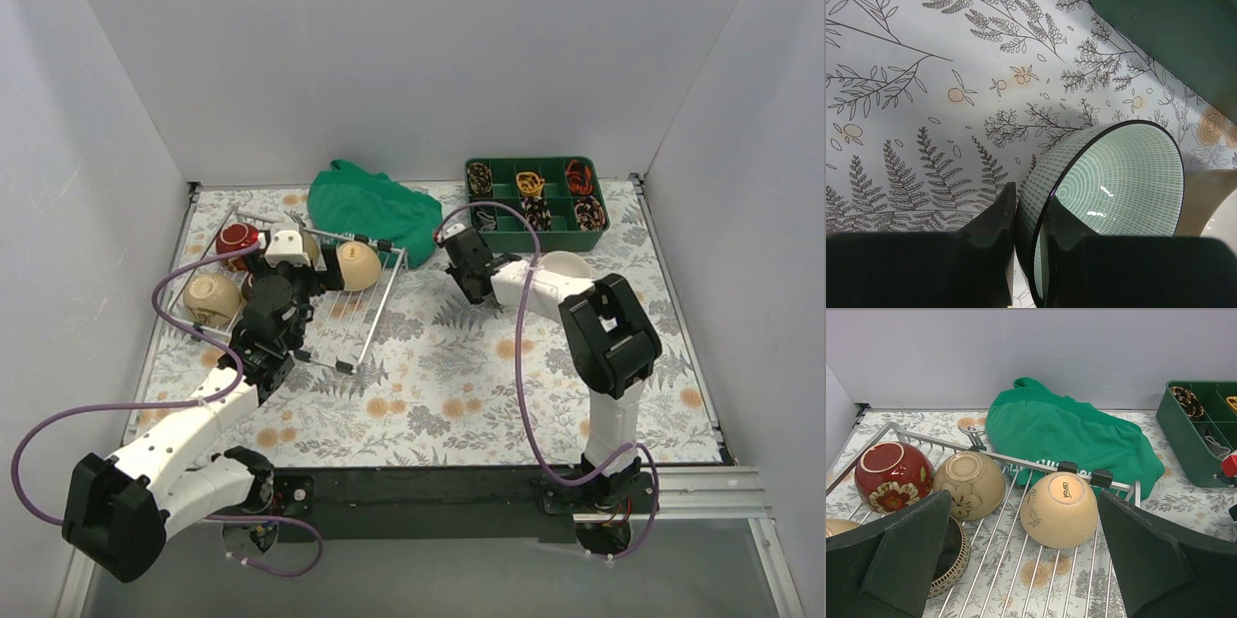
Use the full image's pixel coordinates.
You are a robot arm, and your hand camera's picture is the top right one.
**Question:** Give me the depth of the pale green bowl near (1115, 179).
**Answer:** ~0.15 metres.

**Question:** How far does the camera sit from pixel (1226, 189)?
**Answer:** ~0.17 metres.

**Question:** nearer the camera? pixel (1045, 229) or pixel (963, 49)
**Answer:** Pixel (1045, 229).

**Question:** Estimate how far from the lens pixel (886, 196) is.
**Answer:** ~0.14 metres.

**Question:** Range to pixel (1022, 64)?
**Answer:** ~0.15 metres.

**Question:** What's the spatial distance between pixel (1045, 229) and the pale green bowl near (1115, 179)?
**Answer:** ~0.08 metres.

